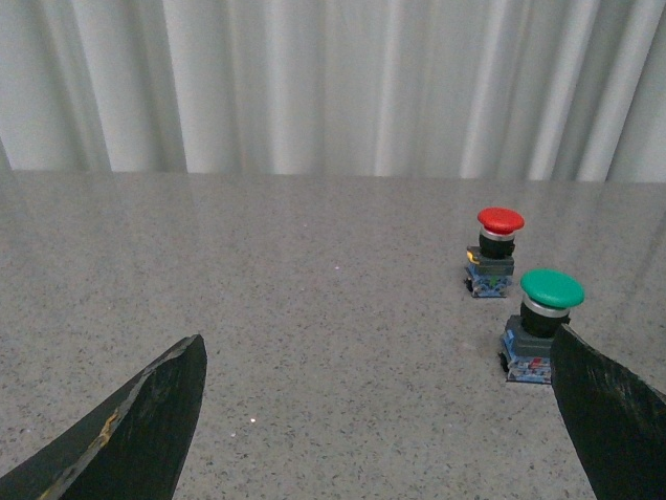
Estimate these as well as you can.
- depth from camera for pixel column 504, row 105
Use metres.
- 0.627 metres
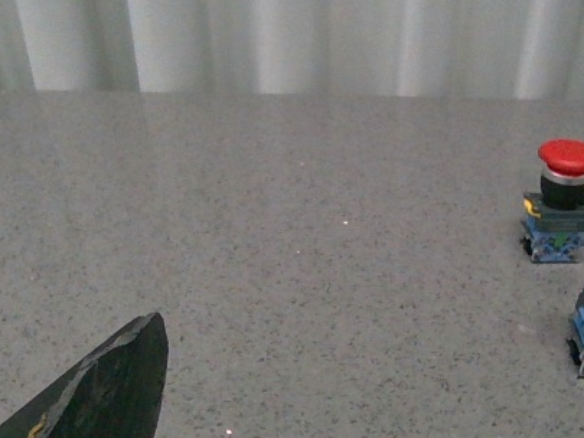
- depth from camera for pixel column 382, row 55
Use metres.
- 0.645 metres
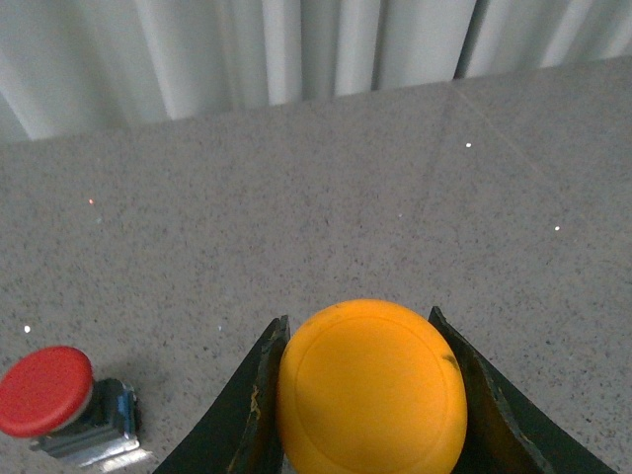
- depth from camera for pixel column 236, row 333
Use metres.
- 0.262 metres
